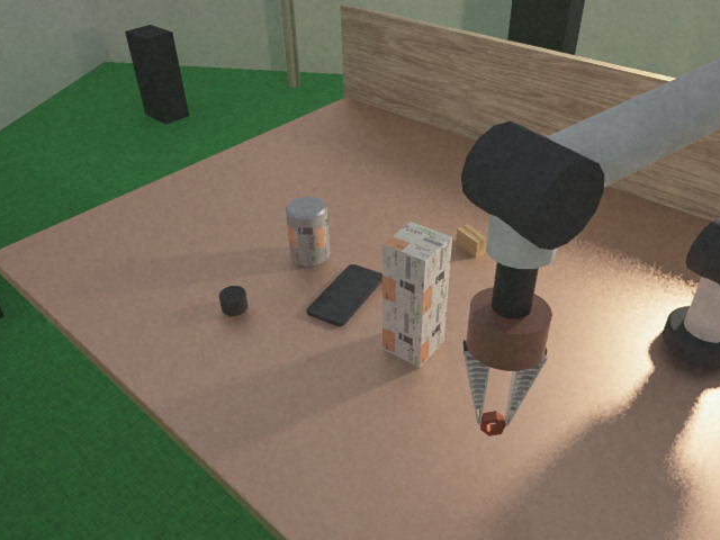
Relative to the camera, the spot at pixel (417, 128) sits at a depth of 63.3 in.
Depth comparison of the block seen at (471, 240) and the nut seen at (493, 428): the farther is the block.
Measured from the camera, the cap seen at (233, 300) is 40.7 in away.
